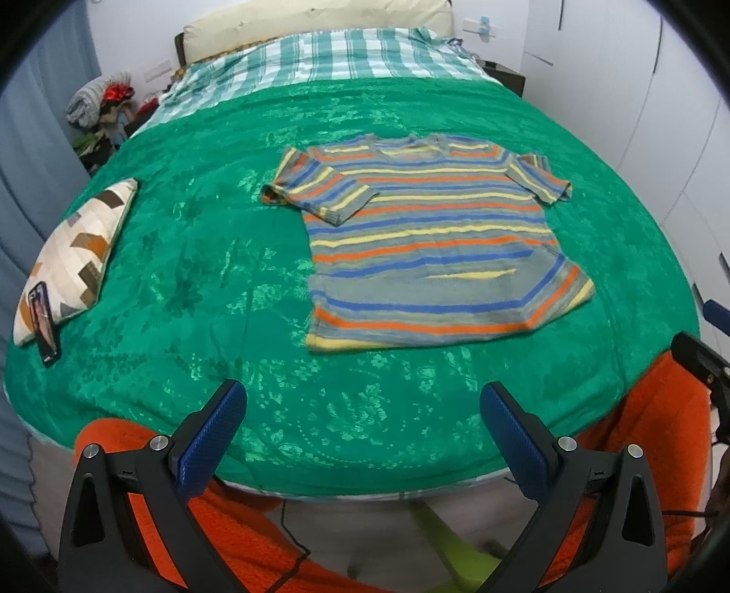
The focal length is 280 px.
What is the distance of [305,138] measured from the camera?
52.1cm

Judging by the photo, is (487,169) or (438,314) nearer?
(438,314)

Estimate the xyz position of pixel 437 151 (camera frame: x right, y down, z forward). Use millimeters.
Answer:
(144, -286, 466)

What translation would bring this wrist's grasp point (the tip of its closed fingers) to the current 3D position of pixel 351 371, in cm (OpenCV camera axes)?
(-1.0, 3.2, 13.9)

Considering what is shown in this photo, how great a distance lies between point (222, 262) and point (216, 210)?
13.2 cm

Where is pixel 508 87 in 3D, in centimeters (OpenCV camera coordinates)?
(89.8, -131.5, 117.2)

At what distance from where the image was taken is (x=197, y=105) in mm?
903

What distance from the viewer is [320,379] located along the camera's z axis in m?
0.266

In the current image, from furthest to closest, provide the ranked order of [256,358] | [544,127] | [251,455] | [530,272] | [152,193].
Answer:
[544,127], [152,193], [530,272], [256,358], [251,455]

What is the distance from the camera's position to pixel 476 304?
29.3 centimetres

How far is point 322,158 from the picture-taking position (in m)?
0.472

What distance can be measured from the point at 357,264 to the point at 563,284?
0.881ft

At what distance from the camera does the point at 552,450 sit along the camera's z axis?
63 millimetres

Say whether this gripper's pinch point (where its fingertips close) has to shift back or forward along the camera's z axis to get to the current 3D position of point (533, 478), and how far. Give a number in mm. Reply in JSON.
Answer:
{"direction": "back", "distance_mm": 68}

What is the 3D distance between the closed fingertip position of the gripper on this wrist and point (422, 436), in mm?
153

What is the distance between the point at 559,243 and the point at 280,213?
0.424 meters

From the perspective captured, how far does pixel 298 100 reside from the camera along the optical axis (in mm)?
682

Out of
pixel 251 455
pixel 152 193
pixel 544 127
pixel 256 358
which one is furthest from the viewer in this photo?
pixel 544 127

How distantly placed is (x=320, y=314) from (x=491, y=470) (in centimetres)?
26.3

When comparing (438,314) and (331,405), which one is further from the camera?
(438,314)

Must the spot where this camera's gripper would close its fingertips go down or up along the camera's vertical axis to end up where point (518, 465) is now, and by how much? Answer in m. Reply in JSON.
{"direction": "down", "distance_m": 0.021}

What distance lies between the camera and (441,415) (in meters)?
0.247

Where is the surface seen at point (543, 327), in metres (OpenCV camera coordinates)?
(0.213, 0.029, 0.281)

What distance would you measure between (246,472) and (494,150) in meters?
0.665

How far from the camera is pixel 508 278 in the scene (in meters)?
0.316

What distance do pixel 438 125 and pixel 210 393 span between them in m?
0.663

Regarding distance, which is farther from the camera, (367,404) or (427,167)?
(427,167)
